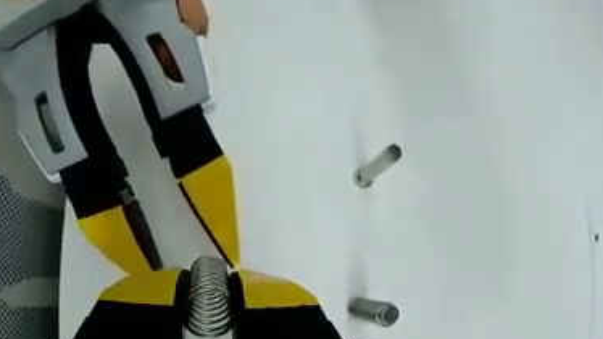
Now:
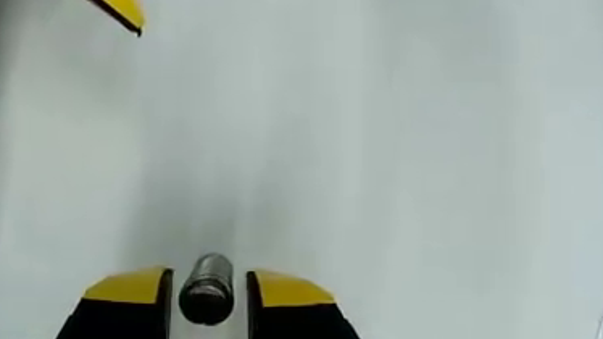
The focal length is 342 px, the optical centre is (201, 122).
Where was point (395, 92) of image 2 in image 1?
[397, 86]
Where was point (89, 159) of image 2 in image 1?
[242, 150]
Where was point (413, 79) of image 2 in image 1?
[404, 77]
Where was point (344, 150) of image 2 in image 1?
[378, 120]
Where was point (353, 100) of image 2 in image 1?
[376, 94]
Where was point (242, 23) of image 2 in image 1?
[307, 62]
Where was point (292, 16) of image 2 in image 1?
[332, 54]
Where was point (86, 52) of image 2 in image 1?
[219, 89]
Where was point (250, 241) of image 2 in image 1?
[345, 176]
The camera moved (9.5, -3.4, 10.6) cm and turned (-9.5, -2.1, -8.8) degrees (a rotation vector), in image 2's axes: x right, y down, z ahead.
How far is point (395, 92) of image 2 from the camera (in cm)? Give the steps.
Match in image 1: (397, 86)
Lens distortion: too large to triangulate
Depth by eye ≈ 15.6 cm
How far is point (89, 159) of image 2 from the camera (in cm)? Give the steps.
Match in image 1: (242, 150)
Lens distortion: small
Without the rotation = (242, 150) rotated by (9.5, 2.1, 8.8) degrees = (254, 100)
Parallax in x = 254 − 89 = 165 px
Pixels from centre = 254 − 201 = 53 px
Depth = (focal length × move right − pixels from centre × move ahead) / parallax = (342 × 9.5 − 53 × 10.6) / 165 = (3249 − 561.8) / 165 = 2687.2 / 165 = 16.3 cm
